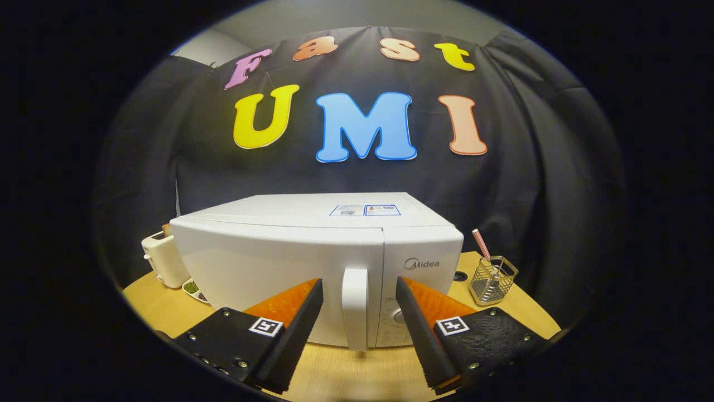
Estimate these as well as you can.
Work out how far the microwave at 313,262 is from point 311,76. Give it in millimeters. 808
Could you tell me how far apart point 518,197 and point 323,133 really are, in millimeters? 765
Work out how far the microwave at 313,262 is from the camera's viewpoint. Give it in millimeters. 149
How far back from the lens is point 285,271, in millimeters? 153
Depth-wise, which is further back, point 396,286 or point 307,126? point 307,126
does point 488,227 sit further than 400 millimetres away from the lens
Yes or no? yes
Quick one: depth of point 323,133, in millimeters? 581
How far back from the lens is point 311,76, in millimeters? 547
